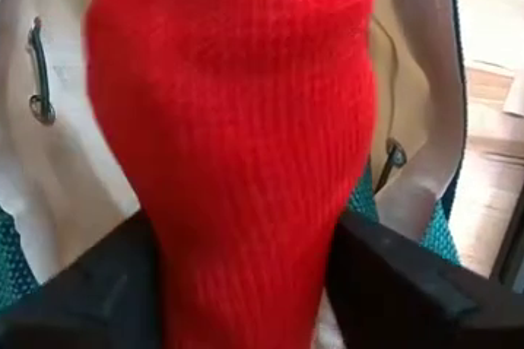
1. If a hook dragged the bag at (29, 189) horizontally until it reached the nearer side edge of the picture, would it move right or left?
left
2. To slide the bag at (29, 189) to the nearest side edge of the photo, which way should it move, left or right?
left
